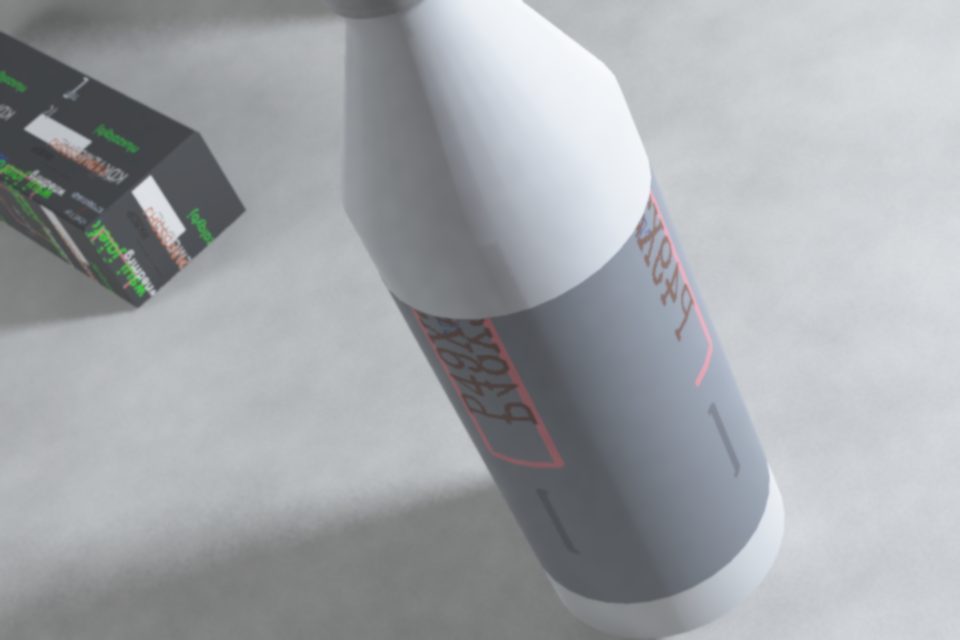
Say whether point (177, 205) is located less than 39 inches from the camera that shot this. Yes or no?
Yes
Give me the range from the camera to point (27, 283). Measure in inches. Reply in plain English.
Estimated at 25.4 inches.
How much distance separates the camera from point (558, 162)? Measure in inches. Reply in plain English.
I'd estimate 14.5 inches.
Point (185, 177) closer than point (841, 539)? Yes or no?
No
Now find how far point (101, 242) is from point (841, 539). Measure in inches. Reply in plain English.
Around 10.0 inches.
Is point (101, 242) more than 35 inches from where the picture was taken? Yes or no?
No
